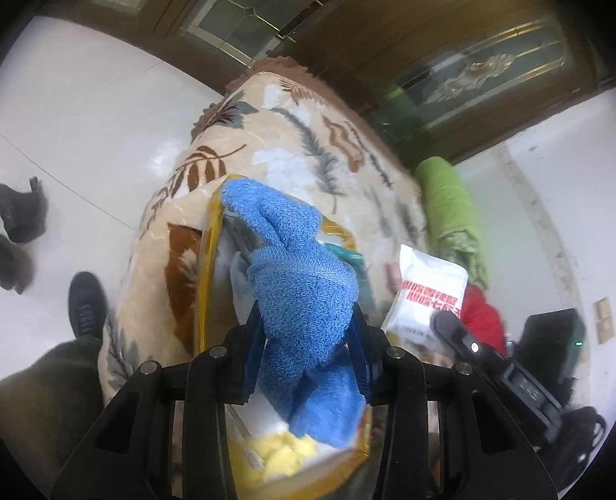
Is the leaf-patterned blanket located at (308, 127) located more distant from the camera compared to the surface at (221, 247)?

yes

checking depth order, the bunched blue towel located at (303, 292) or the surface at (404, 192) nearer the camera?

the bunched blue towel located at (303, 292)

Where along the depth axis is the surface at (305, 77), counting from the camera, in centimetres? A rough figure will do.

about 50 cm

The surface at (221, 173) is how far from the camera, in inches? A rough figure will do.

about 10 in

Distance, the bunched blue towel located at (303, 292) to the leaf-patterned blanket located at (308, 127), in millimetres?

about 378 mm

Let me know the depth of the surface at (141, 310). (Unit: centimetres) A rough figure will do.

about 15 cm

